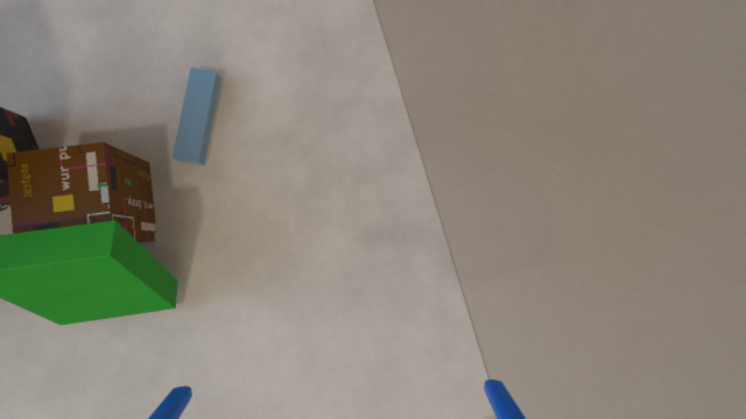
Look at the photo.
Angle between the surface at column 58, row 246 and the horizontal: 26°
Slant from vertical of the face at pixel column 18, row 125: 0°
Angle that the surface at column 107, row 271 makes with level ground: 64°
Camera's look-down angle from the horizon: 84°
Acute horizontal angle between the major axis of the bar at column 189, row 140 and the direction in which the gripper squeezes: 80°
